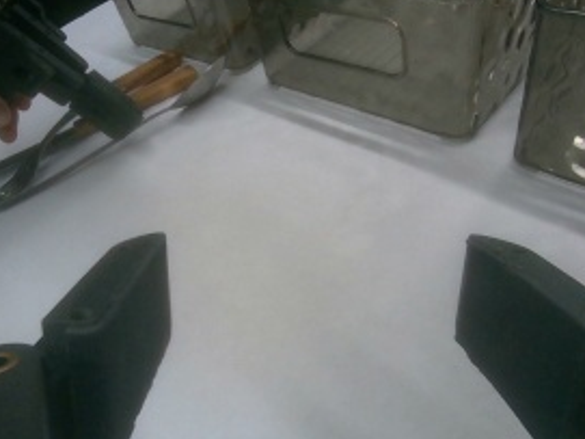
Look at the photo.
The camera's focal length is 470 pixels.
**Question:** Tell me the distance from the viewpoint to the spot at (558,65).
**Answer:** about 186 mm

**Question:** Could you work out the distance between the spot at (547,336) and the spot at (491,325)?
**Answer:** about 15 mm

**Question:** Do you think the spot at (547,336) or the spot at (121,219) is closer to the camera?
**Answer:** the spot at (547,336)

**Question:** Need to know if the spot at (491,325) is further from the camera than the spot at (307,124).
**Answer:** nope

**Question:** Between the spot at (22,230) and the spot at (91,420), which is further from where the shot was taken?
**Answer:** the spot at (22,230)

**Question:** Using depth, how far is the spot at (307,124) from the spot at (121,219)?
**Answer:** about 124 mm

